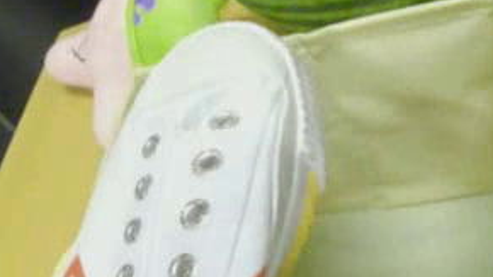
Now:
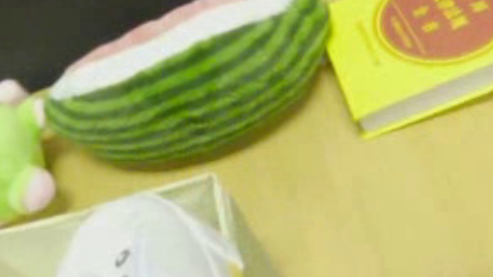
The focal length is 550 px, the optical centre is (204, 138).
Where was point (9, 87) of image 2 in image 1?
out of view
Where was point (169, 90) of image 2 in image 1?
out of view
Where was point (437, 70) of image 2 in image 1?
out of view
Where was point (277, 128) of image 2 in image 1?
out of view
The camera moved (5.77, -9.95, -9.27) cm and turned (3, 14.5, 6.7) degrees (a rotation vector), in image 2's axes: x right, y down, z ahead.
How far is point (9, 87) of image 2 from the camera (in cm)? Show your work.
Match in image 1: out of view, so can't triangulate
Depth by eye ≈ 59.7 cm
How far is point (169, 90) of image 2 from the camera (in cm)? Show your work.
Match in image 1: out of view, so can't triangulate
Depth by eye ≈ 46.6 cm
